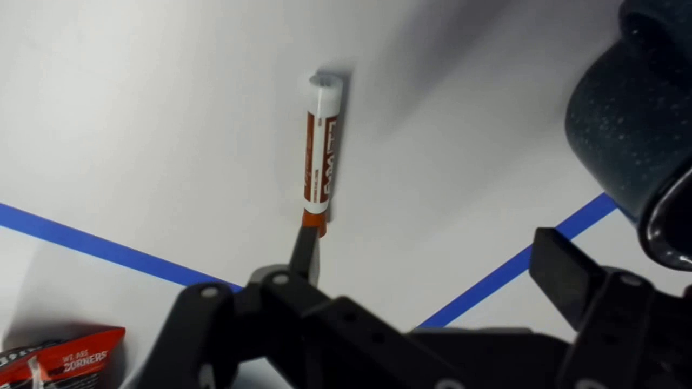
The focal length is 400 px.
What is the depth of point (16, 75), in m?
0.214
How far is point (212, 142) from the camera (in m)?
0.247
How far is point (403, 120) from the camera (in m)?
0.244
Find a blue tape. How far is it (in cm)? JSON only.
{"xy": [601, 206], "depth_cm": 30.0}
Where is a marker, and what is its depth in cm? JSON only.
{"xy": [325, 84], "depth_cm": 22.2}
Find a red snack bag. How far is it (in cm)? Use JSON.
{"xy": [61, 363], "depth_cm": 34.1}
